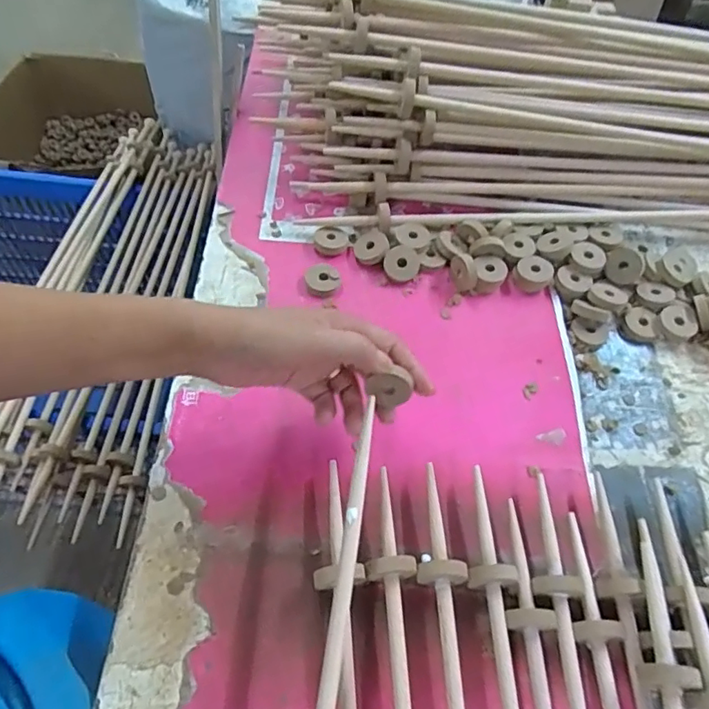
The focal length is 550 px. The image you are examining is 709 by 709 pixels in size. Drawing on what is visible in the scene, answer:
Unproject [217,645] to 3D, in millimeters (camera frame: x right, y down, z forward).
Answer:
(-92, 195, 371)

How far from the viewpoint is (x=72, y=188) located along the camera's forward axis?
953 millimetres

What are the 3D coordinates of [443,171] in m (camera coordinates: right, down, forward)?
(0.092, -0.189, 0.572)

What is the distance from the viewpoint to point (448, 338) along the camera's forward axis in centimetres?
51.6

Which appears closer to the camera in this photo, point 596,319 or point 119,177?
point 596,319

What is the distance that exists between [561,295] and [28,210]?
0.94m

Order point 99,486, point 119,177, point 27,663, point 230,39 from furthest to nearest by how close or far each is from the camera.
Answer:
point 119,177 → point 230,39 → point 99,486 → point 27,663

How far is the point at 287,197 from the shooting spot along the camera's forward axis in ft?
1.95

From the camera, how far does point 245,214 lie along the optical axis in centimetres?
58.0

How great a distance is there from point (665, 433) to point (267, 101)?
0.54m

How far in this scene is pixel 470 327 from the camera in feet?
1.72

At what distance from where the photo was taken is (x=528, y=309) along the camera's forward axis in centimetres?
53.5

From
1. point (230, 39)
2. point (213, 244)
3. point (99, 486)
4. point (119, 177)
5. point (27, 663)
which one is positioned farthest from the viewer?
point (119, 177)

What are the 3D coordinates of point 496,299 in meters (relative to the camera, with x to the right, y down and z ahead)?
(0.139, -0.054, 0.543)

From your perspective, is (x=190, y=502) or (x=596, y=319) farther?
(x=596, y=319)

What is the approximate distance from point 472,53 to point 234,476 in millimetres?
472

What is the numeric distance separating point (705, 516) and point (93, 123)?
1.47 meters

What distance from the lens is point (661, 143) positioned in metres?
0.59

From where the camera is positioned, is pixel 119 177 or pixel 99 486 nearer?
pixel 99 486

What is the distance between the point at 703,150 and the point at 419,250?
0.33 meters

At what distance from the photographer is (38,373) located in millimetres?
346

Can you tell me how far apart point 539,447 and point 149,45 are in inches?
32.29

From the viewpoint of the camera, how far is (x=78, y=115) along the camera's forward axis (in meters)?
1.36
